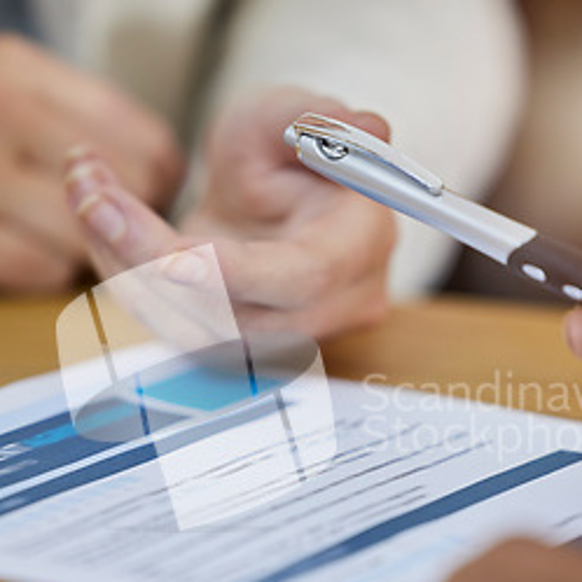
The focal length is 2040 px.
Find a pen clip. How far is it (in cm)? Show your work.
Pixel: (361, 143)
Endpoints: (295, 122), (442, 183)
Size in the image = √((442 − 295)² + (183 − 122)²) = 159 px
Physical size ≈ 4.6 cm
Distance from the camera = focal length × physical size / size in the image = 2040 × 4.6 / 159 = 59.0 cm
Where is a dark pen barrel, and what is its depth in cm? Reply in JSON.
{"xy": [578, 276], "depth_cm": 54.7}
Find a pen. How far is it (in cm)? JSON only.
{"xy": [482, 227], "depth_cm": 55.9}
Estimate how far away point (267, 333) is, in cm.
63.9
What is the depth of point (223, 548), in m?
0.508
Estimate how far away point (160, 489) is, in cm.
54.4
